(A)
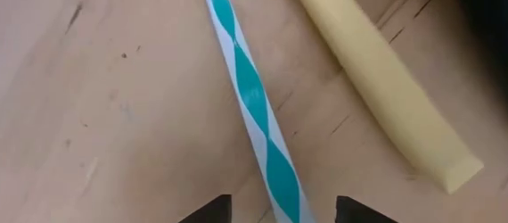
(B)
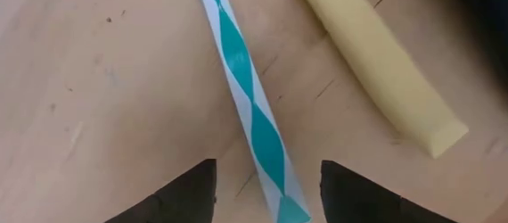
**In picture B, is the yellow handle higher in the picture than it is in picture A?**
yes

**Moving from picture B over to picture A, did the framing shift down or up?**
up

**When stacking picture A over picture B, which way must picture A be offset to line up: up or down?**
up

